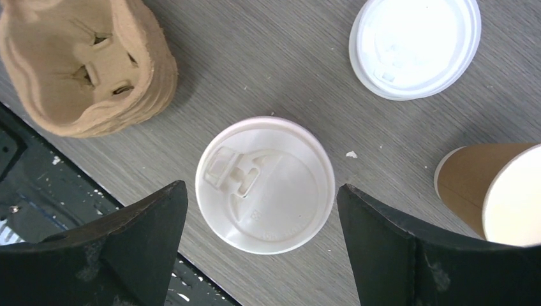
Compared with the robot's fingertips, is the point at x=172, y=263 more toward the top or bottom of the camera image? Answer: Bottom.
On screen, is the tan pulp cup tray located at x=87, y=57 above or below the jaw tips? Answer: Above.
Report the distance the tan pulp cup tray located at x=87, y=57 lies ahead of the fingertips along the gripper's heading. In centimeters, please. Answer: 13
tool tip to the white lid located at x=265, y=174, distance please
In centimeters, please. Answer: 2
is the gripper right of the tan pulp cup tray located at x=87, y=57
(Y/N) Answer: Y.
